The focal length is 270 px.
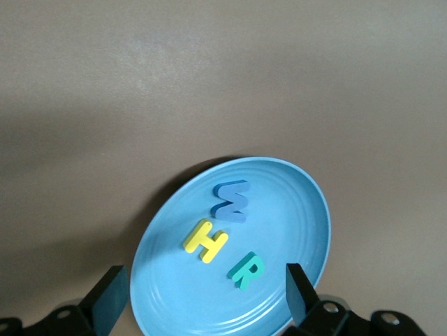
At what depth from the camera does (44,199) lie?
18.4 cm

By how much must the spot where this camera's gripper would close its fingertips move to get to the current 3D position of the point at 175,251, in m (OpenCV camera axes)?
(-0.031, 0.010, 0.066)

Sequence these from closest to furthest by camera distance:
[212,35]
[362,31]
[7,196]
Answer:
[7,196] < [212,35] < [362,31]

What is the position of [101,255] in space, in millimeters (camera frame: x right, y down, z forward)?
(-96, 67, 208)

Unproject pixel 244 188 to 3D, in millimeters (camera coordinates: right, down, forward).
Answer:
(18, 17, 241)

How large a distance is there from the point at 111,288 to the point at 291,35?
23.3 centimetres

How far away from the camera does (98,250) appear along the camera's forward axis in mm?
207

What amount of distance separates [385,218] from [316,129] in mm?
181

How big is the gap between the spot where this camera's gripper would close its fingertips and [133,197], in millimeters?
84

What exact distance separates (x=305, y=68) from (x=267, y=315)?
0.250m

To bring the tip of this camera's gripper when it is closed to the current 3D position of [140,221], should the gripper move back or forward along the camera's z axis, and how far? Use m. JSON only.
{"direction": "forward", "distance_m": 0.052}

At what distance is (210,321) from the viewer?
0.260 m

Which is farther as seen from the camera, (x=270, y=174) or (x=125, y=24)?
(x=270, y=174)

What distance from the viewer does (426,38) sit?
30.9 cm

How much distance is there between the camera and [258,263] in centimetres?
26.4

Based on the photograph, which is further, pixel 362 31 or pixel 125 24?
pixel 362 31

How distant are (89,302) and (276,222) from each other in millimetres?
191

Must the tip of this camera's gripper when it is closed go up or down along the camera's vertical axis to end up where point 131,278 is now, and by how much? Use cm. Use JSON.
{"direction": "down", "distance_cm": 1.9}

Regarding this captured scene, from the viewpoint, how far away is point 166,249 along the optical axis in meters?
0.225

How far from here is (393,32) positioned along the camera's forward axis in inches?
11.23

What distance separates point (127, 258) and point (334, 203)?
22.5cm

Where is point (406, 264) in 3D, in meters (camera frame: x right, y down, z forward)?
(0.273, 0.143, 0.403)

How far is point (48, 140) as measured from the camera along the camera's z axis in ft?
0.582

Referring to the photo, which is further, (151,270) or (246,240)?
(246,240)

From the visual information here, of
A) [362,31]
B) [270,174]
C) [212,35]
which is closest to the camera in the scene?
[212,35]

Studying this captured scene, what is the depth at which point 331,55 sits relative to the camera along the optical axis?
25.8 cm

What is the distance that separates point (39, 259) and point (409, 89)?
0.405 metres
